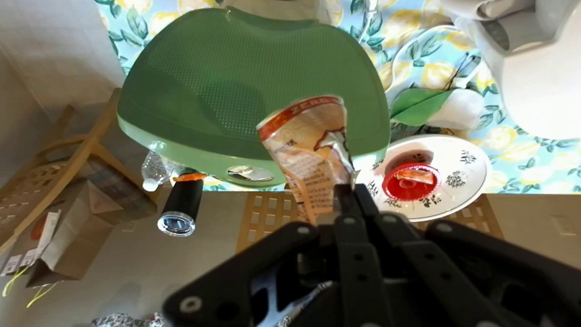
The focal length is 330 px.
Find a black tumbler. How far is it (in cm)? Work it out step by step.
Position in the image: (176, 223)
Edge pixels: (174, 235), (185, 181)
Size in pixels = sqrt((185 - 174)**2 + (235 - 181)**2) = 55 px
Actual size ~ 14.9 cm
Depth = focal length * actual size / size in pixels = 330 * 14.9 / 55 = 89.4 cm
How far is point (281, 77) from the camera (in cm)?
31.9
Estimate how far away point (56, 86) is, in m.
1.712
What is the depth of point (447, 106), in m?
0.754
